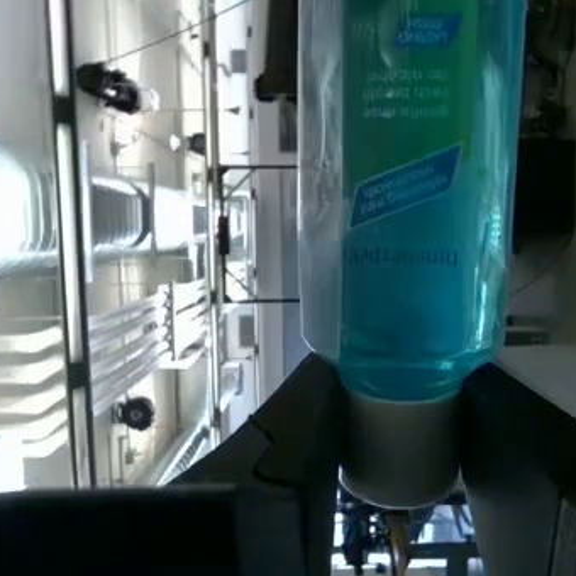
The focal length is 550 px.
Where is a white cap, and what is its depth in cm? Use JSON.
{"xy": [398, 459], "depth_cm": 9.1}
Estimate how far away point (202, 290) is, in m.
5.03
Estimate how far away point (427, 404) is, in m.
0.09
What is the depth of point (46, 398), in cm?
326.1
